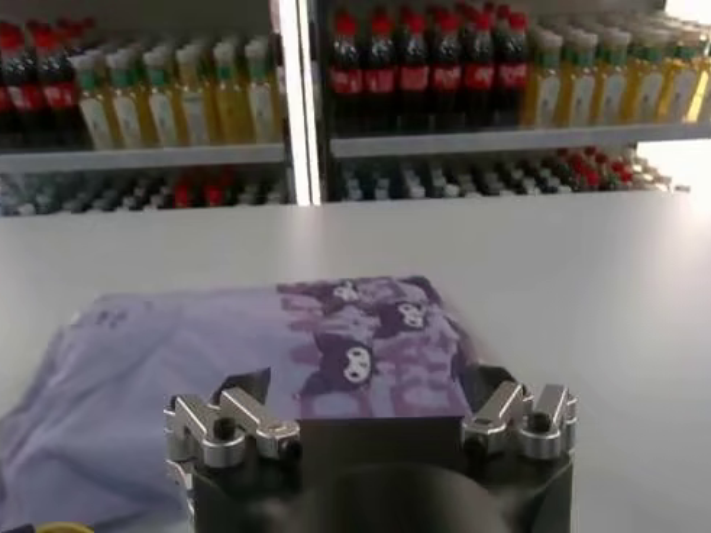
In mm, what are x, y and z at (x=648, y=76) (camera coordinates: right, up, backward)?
(627, 408, -1026)

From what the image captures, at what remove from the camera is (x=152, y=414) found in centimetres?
27.9

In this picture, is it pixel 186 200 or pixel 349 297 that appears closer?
pixel 349 297

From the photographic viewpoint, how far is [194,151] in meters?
1.056

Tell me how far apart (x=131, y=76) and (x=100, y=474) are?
38.66 inches

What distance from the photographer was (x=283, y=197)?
121.1 cm

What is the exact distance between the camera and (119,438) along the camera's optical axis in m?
0.267

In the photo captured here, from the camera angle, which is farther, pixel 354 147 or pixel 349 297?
pixel 354 147

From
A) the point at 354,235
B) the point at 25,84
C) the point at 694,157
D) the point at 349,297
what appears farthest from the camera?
the point at 694,157

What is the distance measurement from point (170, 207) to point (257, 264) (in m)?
0.840

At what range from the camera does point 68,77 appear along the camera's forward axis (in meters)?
1.007

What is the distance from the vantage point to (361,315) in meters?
0.328

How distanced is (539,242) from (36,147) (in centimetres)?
109.9

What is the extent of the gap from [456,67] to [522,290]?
2.481 ft

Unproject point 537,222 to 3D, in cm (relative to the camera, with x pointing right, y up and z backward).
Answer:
(19.8, 4.8, -52.1)

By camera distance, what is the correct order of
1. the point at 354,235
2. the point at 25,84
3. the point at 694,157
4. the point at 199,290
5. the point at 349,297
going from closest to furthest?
the point at 349,297, the point at 199,290, the point at 354,235, the point at 25,84, the point at 694,157

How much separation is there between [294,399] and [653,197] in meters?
0.511

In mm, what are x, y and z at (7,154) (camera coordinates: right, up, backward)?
(-771, 249, -1057)

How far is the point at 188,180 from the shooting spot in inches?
47.38

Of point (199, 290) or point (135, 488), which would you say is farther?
point (199, 290)

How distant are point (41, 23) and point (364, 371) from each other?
1.286 m

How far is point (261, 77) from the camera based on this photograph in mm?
1015

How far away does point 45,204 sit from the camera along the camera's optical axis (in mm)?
1175
